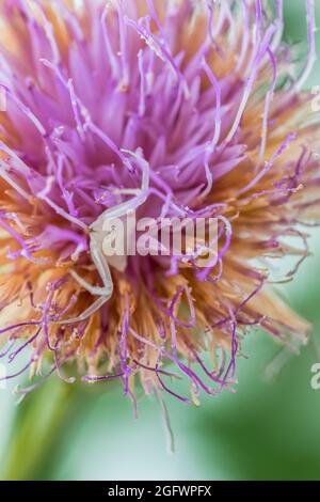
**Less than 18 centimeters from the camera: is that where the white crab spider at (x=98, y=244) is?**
yes

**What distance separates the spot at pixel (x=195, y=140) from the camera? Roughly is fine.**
Around 9 centimeters.

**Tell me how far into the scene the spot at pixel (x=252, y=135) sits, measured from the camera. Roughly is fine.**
9 centimeters, roughly.

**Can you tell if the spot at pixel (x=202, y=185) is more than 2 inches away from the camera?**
yes

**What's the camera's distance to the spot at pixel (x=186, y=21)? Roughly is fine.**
Looks like 9 centimeters.

